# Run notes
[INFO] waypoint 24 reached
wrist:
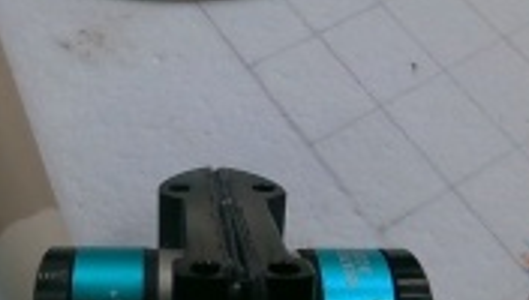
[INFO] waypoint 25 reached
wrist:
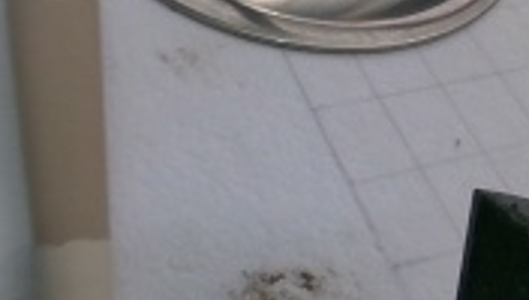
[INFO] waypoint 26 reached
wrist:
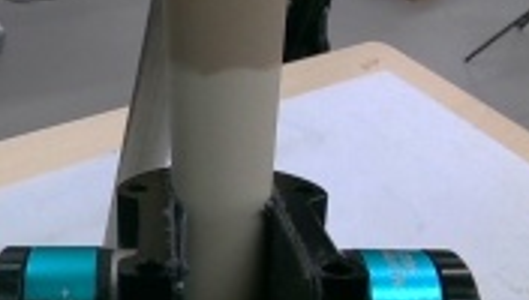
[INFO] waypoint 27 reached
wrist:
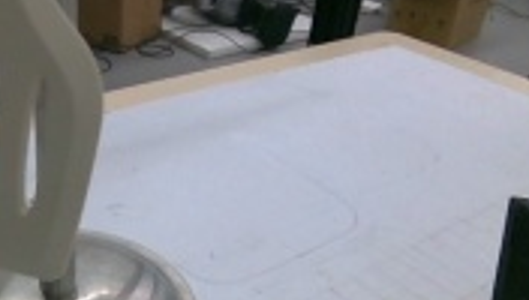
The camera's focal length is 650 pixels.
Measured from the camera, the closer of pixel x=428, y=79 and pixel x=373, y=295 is pixel x=373, y=295.
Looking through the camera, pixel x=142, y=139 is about 20.2 inches away.
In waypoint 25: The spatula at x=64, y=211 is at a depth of 5.6 inches.
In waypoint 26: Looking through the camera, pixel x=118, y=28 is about 82.8 inches away.
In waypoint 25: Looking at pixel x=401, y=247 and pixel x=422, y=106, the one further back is pixel x=422, y=106.
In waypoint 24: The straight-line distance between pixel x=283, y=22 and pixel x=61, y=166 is 2.5 inches.
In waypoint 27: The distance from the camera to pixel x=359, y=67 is 28.7 inches.
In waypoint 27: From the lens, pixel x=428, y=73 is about 29.0 inches away.
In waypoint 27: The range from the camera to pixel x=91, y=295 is 13.0 inches.
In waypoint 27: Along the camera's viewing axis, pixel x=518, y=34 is 134.6 inches out.
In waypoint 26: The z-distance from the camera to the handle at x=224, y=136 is 3.4 inches.
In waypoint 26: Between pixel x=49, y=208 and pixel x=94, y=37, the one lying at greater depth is pixel x=94, y=37.
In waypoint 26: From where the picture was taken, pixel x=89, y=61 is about 74.4 inches away.
